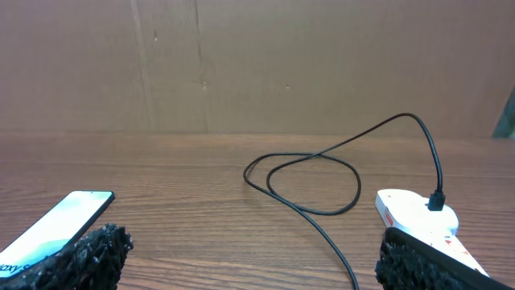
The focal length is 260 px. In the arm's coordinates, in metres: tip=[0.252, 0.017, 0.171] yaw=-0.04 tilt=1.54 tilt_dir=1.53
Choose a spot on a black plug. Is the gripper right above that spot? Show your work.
Black plug: pixel (437, 198)
Going straight down, the gripper lands: below the image
Gap right in the image ~ 0.202 m
Gap up in the image ~ 0.167 m
Image right, in the arm's axes = (cos(yaw), sin(yaw)) = (cos(-0.04), sin(-0.04)) = (0.999, -0.040)
Image up, in the arm's axes = (-sin(yaw), cos(yaw)) = (0.040, 0.999)
Move = gap right * image right + gap up * image up = 0.202 * (0.999, -0.040) + 0.167 * (0.040, 0.999) = (0.208, 0.159) m
Target = tip + move = (0.252, 0.017) + (0.208, 0.159) = (0.460, 0.176) m
Length of the move = sqrt(0.208**2 + 0.159**2) = 0.262 m
Lined up (within 0.02 m)? 0.262 >= 0.02, so no
